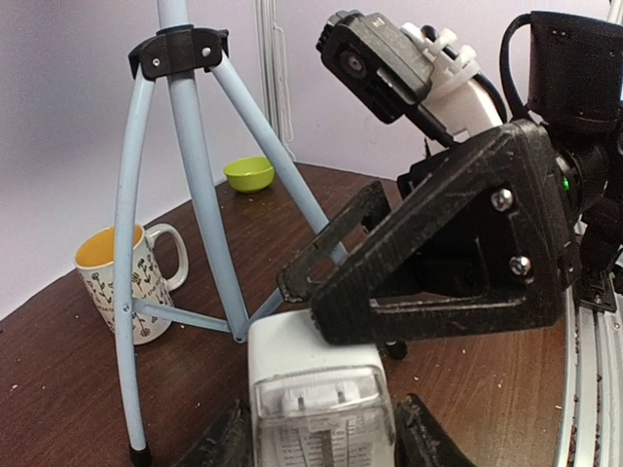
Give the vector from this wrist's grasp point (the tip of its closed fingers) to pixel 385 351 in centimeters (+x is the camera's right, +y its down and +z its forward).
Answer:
(6.6, 5.8, 22.7)

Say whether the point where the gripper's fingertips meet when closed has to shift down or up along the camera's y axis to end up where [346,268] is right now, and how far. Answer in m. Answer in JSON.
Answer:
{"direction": "up", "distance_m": 0.046}

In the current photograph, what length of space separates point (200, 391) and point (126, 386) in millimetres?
105

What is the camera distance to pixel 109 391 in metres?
0.275

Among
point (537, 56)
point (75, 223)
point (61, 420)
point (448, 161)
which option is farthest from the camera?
point (75, 223)

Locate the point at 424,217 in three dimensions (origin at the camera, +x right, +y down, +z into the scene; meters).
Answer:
(0.028, -0.007, 0.085)

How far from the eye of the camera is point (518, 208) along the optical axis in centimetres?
8.4

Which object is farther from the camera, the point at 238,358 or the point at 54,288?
the point at 54,288

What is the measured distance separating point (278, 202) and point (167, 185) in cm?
24.4

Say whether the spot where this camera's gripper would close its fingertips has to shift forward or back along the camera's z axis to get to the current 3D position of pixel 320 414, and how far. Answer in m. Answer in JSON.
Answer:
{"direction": "back", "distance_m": 0.018}

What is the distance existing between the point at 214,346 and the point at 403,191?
263 mm

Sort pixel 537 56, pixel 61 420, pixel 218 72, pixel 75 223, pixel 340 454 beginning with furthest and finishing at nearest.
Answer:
pixel 75 223, pixel 61 420, pixel 218 72, pixel 537 56, pixel 340 454

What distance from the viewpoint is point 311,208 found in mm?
226

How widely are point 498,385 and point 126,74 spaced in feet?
2.391

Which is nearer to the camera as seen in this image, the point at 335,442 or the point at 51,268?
the point at 335,442

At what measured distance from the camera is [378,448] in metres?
0.071

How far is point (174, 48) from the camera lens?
158 millimetres

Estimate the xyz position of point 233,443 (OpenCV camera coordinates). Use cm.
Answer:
(-2.0, 4.6, 6.5)

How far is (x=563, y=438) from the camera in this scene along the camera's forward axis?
206 millimetres

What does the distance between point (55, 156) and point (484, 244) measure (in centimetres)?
60.4

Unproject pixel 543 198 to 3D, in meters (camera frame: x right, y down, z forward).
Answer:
(0.067, -0.013, 0.082)

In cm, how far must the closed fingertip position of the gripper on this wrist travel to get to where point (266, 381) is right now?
2.5

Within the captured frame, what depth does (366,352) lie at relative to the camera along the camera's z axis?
0.089 meters

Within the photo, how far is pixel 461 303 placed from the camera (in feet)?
0.293

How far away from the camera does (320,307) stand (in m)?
0.087

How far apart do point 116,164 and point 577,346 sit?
76.5 centimetres

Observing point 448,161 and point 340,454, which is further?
point 448,161
